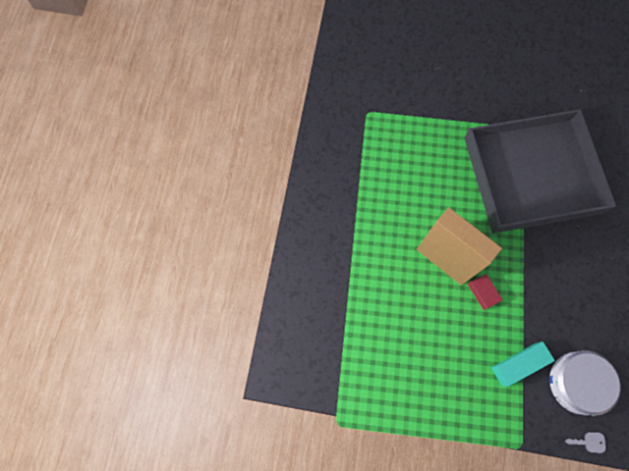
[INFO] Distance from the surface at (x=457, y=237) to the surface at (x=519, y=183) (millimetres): 235 millimeters
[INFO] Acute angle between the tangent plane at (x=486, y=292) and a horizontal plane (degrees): 0 deg
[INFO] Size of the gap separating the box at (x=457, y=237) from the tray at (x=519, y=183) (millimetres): 70 millimeters
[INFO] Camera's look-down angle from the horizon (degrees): 73 deg
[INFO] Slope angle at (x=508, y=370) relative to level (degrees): 0 deg
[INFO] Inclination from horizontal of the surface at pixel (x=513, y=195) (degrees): 0 deg
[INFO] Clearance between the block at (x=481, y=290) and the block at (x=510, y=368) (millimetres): 74 millimeters
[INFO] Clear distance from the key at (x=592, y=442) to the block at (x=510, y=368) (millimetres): 100 millimeters
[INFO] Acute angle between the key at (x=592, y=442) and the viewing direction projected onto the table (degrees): 88 deg
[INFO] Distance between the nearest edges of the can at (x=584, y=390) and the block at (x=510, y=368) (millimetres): 9 millimeters
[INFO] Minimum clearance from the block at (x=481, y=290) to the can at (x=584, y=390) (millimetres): 111 millimeters
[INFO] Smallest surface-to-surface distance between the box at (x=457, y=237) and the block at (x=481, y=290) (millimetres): 6 millimeters
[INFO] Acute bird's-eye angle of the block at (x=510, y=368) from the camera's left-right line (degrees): 27 deg
